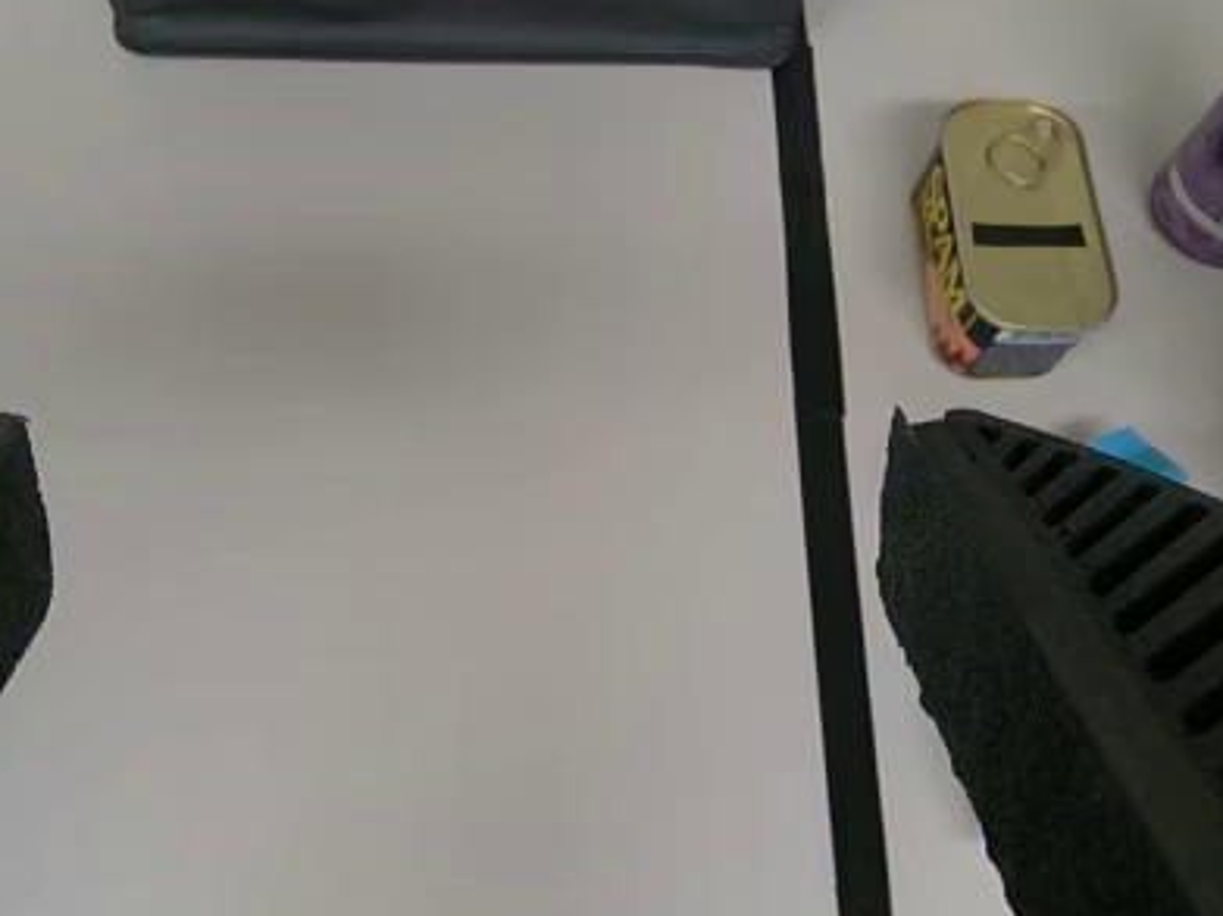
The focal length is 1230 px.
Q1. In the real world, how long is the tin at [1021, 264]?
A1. about 10.9 centimeters

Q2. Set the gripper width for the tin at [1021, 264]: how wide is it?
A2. about 6.3 centimeters

